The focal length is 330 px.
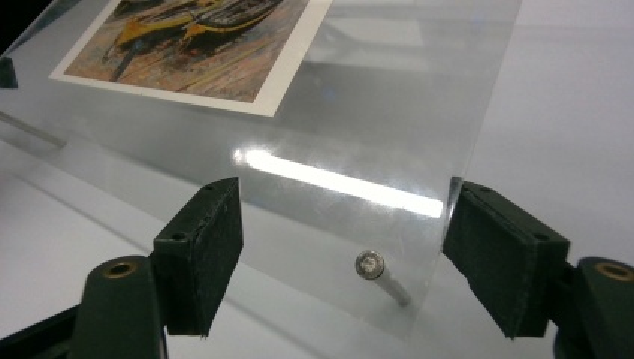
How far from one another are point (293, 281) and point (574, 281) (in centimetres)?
11.6

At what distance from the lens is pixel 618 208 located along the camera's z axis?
0.460 feet

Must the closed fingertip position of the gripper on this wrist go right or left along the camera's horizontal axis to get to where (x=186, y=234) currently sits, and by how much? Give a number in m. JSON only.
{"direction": "left", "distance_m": 0.036}

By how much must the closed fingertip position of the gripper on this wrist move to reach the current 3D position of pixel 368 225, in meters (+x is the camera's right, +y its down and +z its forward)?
(0.018, 0.015, 0.053)

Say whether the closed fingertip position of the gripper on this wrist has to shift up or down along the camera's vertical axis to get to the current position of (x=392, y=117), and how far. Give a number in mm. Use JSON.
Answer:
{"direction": "up", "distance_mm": 48}

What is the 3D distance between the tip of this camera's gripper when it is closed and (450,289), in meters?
0.067

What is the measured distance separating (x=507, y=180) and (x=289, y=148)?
0.408 feet

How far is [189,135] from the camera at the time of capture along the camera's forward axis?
0.801 feet

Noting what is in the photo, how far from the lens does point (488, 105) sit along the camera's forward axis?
0.190 m

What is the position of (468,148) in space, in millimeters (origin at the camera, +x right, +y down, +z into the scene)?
(84, -17, 176)

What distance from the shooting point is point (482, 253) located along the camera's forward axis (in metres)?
0.083

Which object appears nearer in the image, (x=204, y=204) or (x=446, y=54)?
(x=204, y=204)

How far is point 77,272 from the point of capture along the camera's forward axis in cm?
19.5

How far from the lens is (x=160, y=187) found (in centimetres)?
21.9

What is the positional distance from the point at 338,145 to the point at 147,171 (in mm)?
140

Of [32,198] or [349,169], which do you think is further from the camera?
[32,198]

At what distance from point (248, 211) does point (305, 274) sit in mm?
54

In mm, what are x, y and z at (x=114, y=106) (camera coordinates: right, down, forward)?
(-184, -67, 295)

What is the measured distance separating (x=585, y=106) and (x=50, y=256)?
33.0cm

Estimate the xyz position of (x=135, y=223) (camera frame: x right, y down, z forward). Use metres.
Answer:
(-0.115, 0.027, 0.205)

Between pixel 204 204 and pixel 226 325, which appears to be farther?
pixel 226 325

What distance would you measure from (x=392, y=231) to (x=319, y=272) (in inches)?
1.63

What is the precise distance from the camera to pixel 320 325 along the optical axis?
0.470ft

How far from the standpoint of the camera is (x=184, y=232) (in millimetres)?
69

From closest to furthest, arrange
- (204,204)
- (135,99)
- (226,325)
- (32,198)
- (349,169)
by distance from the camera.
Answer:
1. (204,204)
2. (226,325)
3. (349,169)
4. (32,198)
5. (135,99)

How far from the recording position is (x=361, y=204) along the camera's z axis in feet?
0.570

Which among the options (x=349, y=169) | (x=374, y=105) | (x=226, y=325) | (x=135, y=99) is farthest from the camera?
(x=135, y=99)
